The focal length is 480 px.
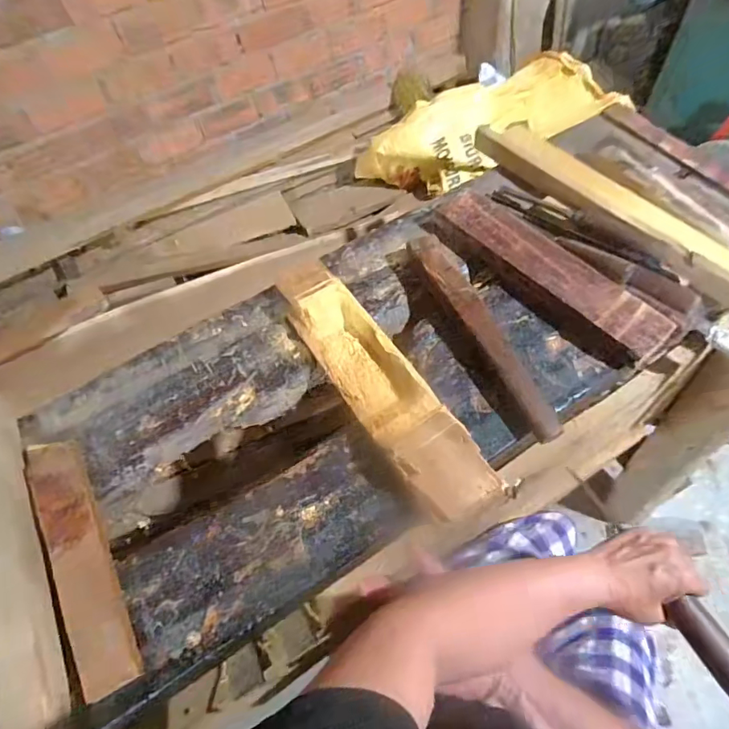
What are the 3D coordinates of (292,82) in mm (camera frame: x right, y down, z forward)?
(-212, -852, 1519)

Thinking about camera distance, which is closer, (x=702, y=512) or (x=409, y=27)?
(x=702, y=512)

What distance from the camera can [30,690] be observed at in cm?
44.1

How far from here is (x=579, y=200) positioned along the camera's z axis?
703 millimetres

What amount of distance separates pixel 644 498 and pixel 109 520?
1058mm

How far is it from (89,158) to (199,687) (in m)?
1.38

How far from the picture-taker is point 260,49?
1.40 metres

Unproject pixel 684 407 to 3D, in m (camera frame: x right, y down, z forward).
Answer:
(0.553, 0.075, 0.794)

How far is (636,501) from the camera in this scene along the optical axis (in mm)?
1052

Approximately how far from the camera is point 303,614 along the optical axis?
20.93 inches

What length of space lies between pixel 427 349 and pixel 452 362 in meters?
0.04

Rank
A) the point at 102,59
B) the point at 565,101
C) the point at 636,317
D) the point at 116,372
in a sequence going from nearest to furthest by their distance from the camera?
the point at 636,317 < the point at 116,372 < the point at 102,59 < the point at 565,101

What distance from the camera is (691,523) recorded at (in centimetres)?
109.0

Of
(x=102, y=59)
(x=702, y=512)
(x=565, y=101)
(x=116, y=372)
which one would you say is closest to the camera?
(x=116, y=372)

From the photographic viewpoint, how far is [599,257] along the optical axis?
2.060 ft

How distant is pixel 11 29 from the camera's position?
1118mm

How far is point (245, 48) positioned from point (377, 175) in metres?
0.48

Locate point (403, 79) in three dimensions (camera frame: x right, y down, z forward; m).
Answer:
(0.121, -0.848, 1.482)

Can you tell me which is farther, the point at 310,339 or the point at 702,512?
the point at 702,512

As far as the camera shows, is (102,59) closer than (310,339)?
No

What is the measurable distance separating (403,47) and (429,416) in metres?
1.51

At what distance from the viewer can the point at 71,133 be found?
1318 millimetres

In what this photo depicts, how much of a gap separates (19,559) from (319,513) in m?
0.32
